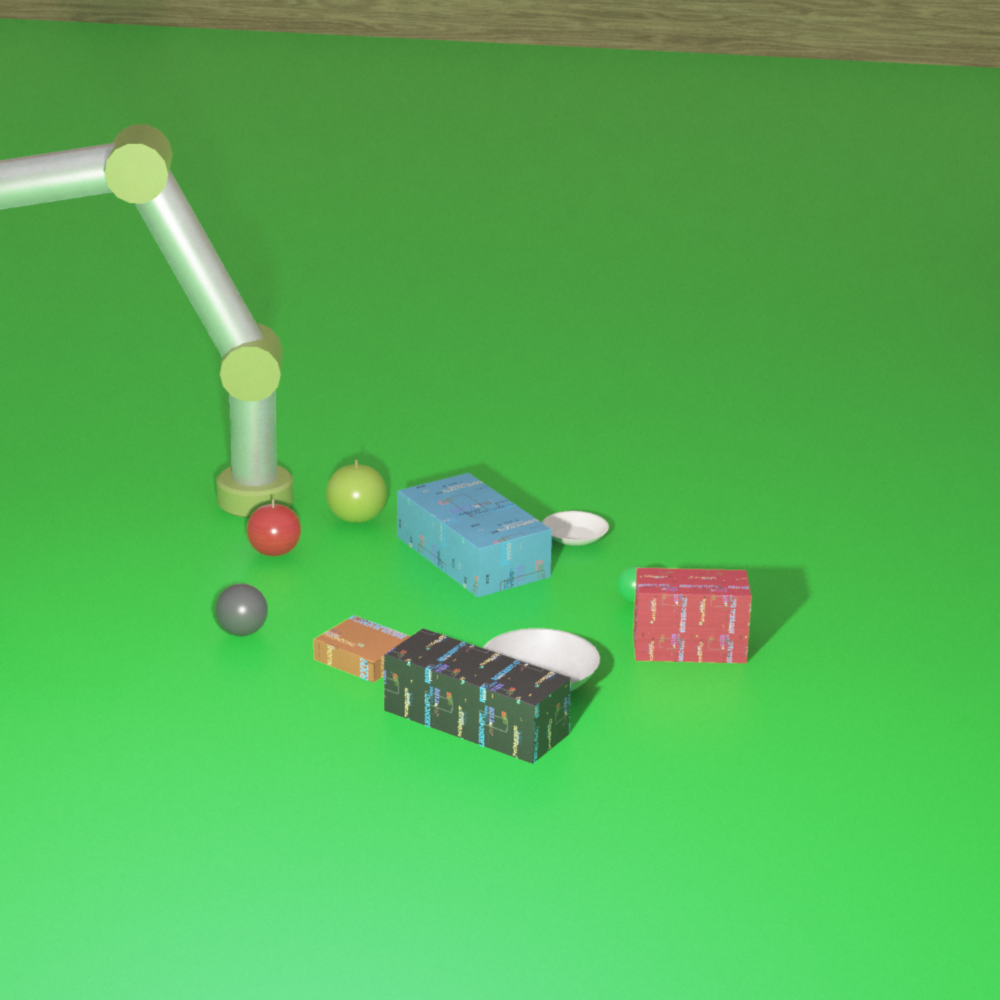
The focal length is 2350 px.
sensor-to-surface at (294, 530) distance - 8.8 ft
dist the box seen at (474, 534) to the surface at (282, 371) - 2.2 ft
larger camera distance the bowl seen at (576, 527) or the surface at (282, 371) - the surface at (282, 371)
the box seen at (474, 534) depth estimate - 8.6 ft
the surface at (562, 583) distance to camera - 8.7 ft
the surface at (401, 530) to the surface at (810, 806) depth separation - 1.6 ft
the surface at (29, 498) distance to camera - 9.3 ft
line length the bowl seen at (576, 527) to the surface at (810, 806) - 2.1 ft
